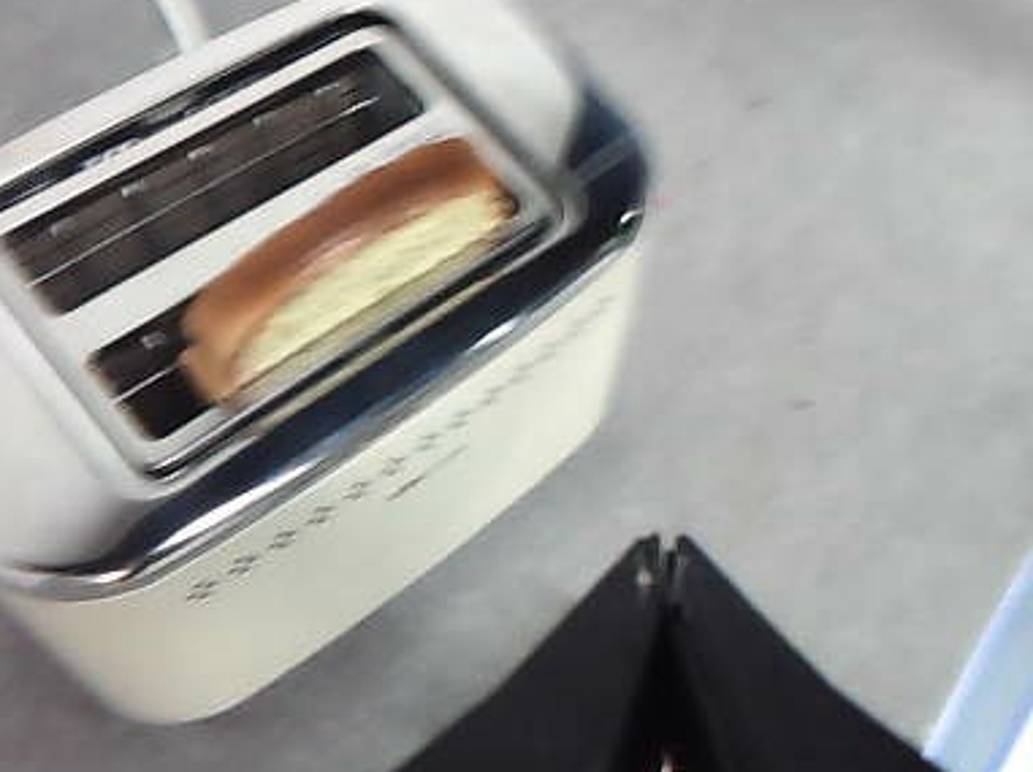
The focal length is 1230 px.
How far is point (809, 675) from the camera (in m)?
0.096
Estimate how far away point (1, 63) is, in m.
0.627
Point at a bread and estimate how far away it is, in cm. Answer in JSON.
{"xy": [345, 258], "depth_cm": 38.1}
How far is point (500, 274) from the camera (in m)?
0.402
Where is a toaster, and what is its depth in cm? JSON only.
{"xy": [318, 543], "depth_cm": 40.4}
